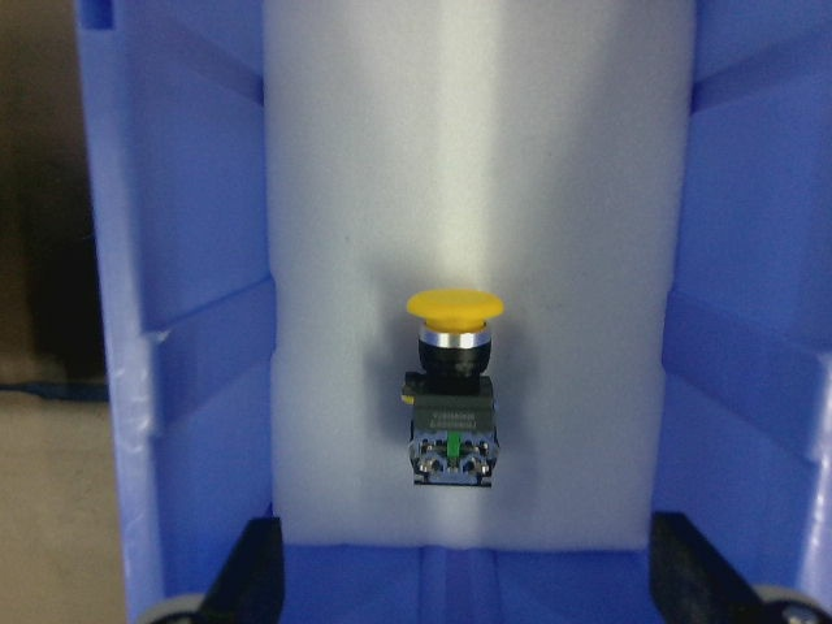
> Please report the up or down distance, in the wrist camera image, between the gripper's pointing line and the yellow-capped button. Measure in centimetres.
4.9 cm up
> How much reach is still needed along the approach axis to get level with the yellow-capped button, in centimetres?
8.2 cm
